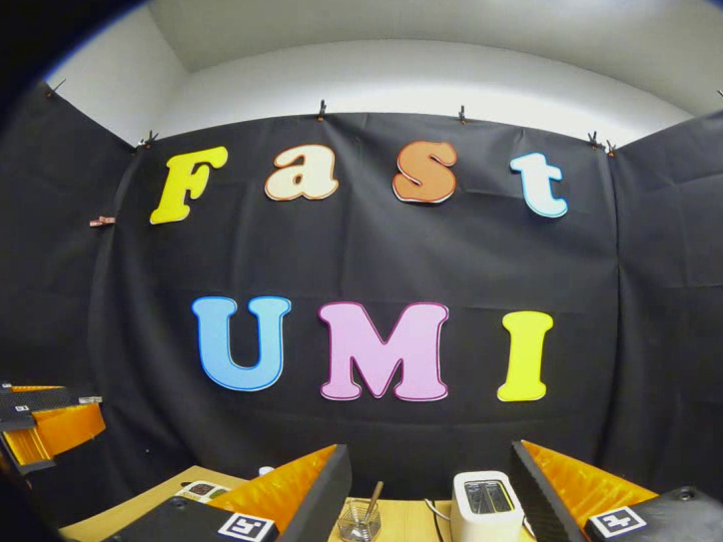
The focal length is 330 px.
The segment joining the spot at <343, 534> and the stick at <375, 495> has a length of 141 mm.
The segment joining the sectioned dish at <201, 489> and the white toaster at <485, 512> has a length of 792 mm.
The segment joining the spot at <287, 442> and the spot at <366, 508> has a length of 386 mm.
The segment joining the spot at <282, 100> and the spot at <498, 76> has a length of 1116 mm.
